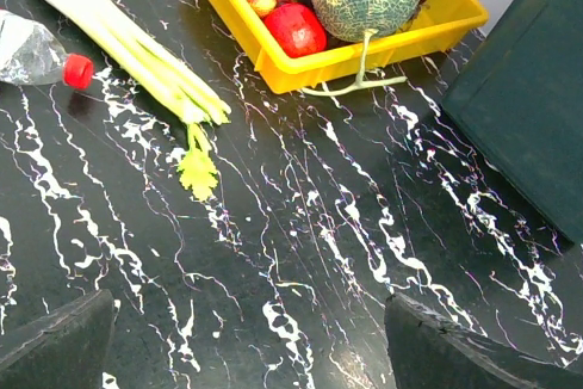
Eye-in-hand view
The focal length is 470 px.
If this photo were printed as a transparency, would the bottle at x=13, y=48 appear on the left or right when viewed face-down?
right

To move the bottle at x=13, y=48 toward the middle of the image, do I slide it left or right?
right

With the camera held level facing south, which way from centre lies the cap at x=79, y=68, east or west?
east

